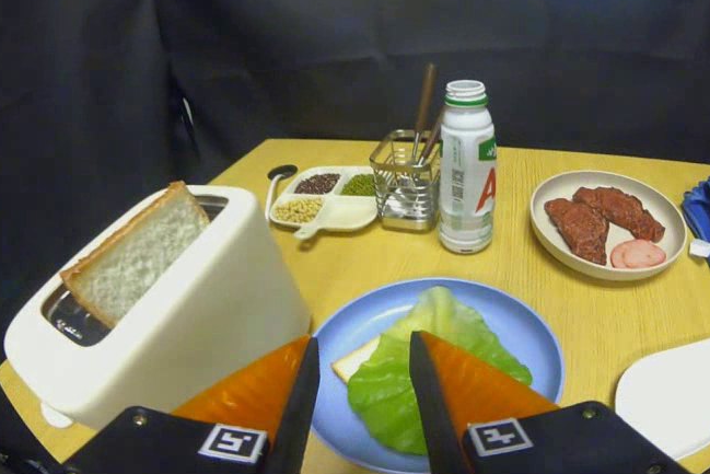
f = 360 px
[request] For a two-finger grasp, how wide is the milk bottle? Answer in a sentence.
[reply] I'd estimate 2.2 inches.
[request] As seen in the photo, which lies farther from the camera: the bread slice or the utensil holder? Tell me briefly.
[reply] Farther: the utensil holder
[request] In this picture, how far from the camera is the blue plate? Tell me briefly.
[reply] About 10.4 inches.
